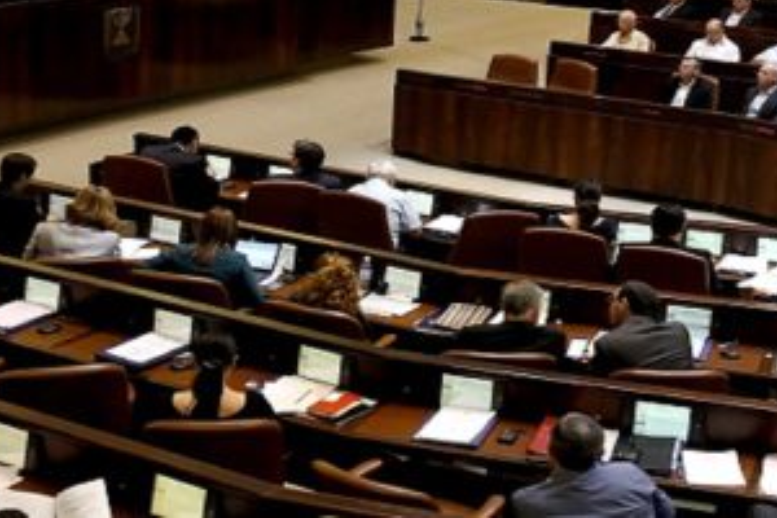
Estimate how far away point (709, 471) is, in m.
5.29
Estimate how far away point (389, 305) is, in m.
7.15
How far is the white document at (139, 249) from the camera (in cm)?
780.7
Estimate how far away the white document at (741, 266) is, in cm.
801.6
